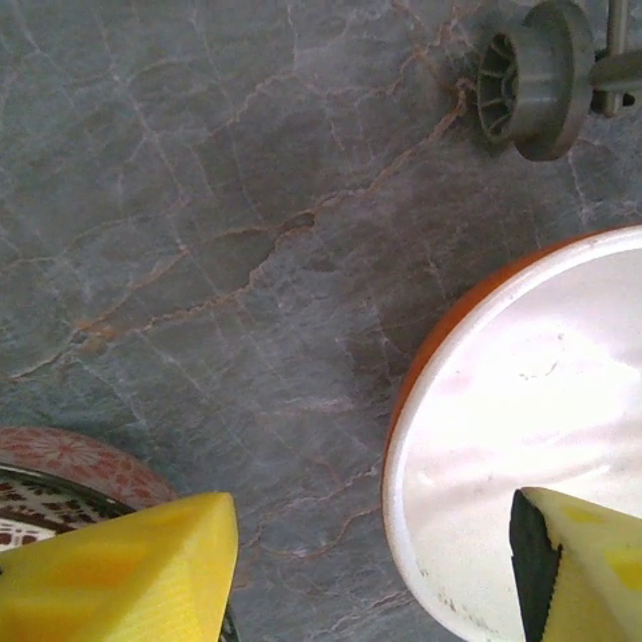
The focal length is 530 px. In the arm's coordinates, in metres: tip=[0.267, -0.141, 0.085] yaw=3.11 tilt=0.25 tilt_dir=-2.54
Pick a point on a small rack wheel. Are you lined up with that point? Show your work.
Small rack wheel: at (531, 80)
Where the gripper would land: (323, 364)
Error right in the picture ≈ 0.046 m
Error up in the picture ≈ 0.076 m
Picture right, in the arm's axes = (cos(yaw), sin(yaw)) = (cos(3.11), sin(3.11)) = (-1.000, 0.032)
Picture up, in the arm's axes = (-sin(yaw), cos(yaw)) = (-0.032, -1.000)
Move = error right · picture right + error up · picture up = 0.046 · (-1.000, 0.032) + 0.076 · (-0.032, -1.000) = (-0.048, -0.075) m
New position = tip + move = (0.267, -0.141) + (-0.048, -0.075) = (0.219, -0.216) m
Distance to move = √((-0.048)² + (-0.075)²) = 0.089 m
Lined up (within 0.02 m)? 0.089 ≥ 0.02, so no
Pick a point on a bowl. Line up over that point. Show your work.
Bowl: at (611, 401)
Where the gripper would land: (323, 364)
Error right in the picture ≈ 0.093 m
Error up in the picture ≈ -0.016 m
Picture right, in the arm's axes = (cos(yaw), sin(yaw)) = (cos(3.11), sin(3.11)) = (-1.000, 0.032)
Picture up, in the arm's axes = (-sin(yaw), cos(yaw)) = (-0.032, -1.000)
Move = error right · picture right + error up · picture up = 0.093 · (-1.000, 0.032) + (-0.016) · (-0.032, -1.000) = (-0.092, 0.019) m
New position = tip + move = (0.267, -0.141) + (-0.092, 0.019) = (0.175, -0.122) m
Distance to move = √((-0.092)² + 0.019²) = 0.094 m
Lined up already (within 0.02 m)? 0.094 ≥ 0.02, so no
